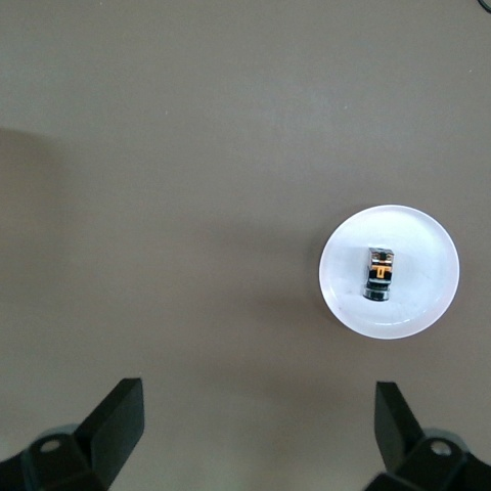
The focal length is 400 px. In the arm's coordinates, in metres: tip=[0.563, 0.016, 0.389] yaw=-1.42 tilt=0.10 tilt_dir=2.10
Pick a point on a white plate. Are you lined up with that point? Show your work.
White plate: at (426, 261)
Where the gripper would land: (305, 247)
Offset right in the picture ≈ 0.165 m
Offset up in the picture ≈ -0.019 m
Picture right, in the arm's axes = (cos(yaw), sin(yaw)) = (cos(-1.42), sin(-1.42)) = (0.150, -0.989)
Picture up, in the arm's axes = (-sin(yaw), cos(yaw)) = (0.989, 0.150)
Move = offset right × picture right + offset up × picture up = 0.165 × (0.150, -0.989) + (-0.019) × (0.989, 0.150) = (0.006, -0.166) m
Goal = tip + move = (0.563, 0.016) + (0.006, -0.166) = (0.569, -0.150) m
Distance to move = √(0.006² + (-0.166)²) = 0.166 m
Lined up (within 0.02 m)? 0.166 ≥ 0.02, so no
